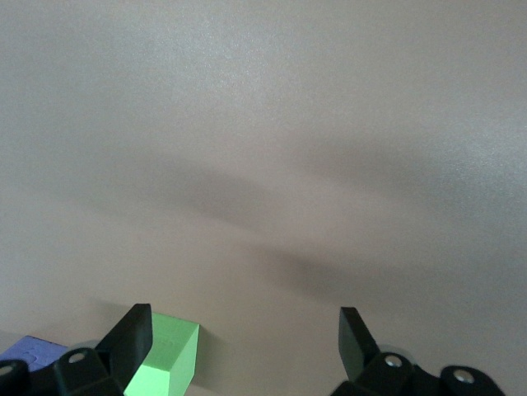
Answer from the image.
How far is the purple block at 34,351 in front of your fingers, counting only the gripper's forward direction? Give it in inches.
5.9 inches

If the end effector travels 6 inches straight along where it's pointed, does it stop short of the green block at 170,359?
no

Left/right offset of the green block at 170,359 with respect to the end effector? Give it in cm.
left 6.6 centimetres

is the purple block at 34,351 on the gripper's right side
no

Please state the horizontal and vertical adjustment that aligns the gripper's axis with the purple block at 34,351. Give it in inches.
left 8.9 inches and down 4.1 inches

